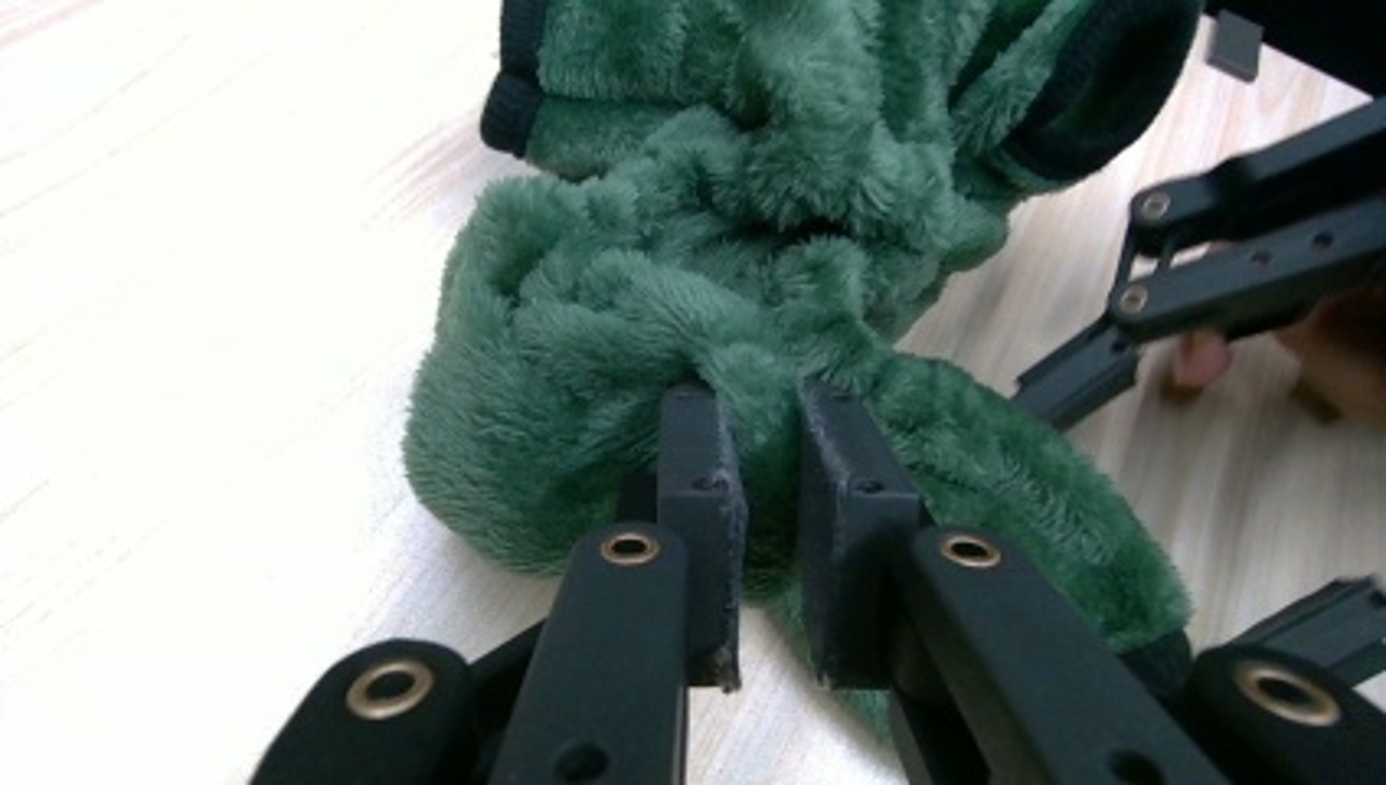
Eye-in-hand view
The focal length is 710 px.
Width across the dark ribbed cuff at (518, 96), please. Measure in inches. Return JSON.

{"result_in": 0.5}

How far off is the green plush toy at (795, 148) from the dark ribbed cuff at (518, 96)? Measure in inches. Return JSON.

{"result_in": 2.7}

